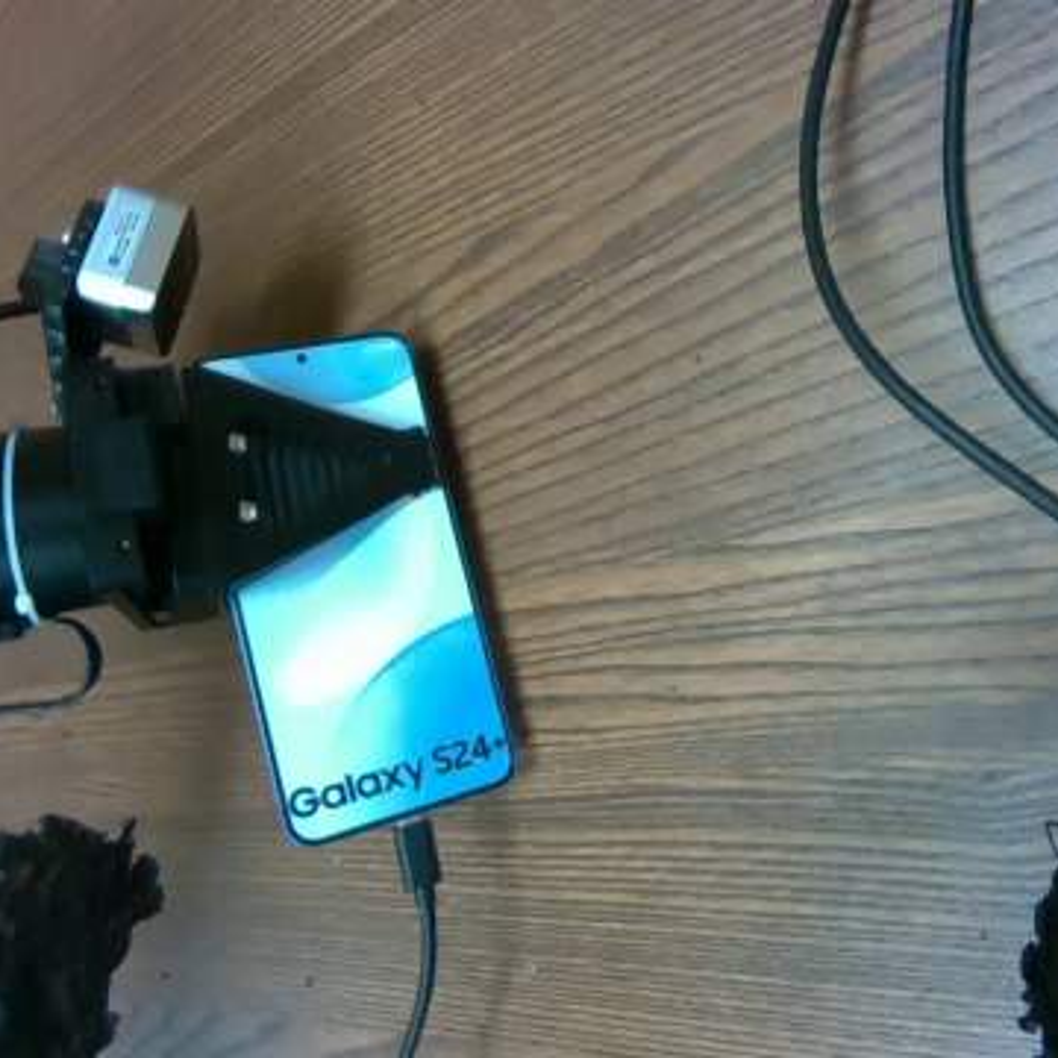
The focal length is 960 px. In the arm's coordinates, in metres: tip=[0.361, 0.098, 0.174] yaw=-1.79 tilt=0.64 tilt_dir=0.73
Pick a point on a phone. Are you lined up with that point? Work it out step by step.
Phone: pixel (377, 689)
Going straight down, the gripper lands at: (952, 615)
Offset right in the picture ≈ -0.169 m
Offset up in the picture ≈ -0.034 m
Picture right, in the arm's axes = (cos(yaw), sin(yaw)) = (cos(-1.79), sin(-1.79)) = (-0.217, -0.976)
Picture up, in the arm's axes = (-sin(yaw), cos(yaw)) = (0.976, -0.217)
Move = offset right * picture right + offset up * picture up = -0.169 * (-0.217, -0.976) + (-0.034) * (0.976, -0.217) = (0.003, 0.172) m
Goal = tip + move = (0.361, 0.098) + (0.003, 0.172) = (0.364, 0.270) m
Distance to move = sqrt(0.003^2 + 0.172^2) = 0.172 m
Lined up (within 0.02 m)? 0.172 >= 0.02, so no
